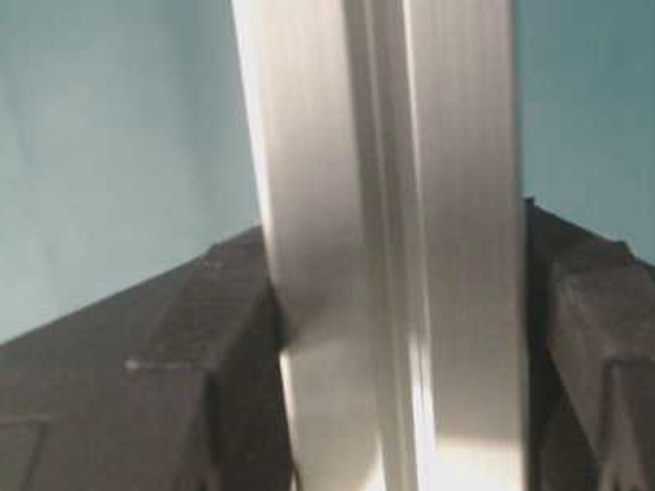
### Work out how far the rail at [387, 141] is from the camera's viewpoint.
11.7cm

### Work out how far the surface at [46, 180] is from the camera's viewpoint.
40.1cm

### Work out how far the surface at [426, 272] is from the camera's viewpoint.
11.9cm

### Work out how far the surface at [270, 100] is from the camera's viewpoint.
11.3cm

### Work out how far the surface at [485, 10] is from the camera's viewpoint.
10.8cm

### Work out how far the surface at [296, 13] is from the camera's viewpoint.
10.9cm

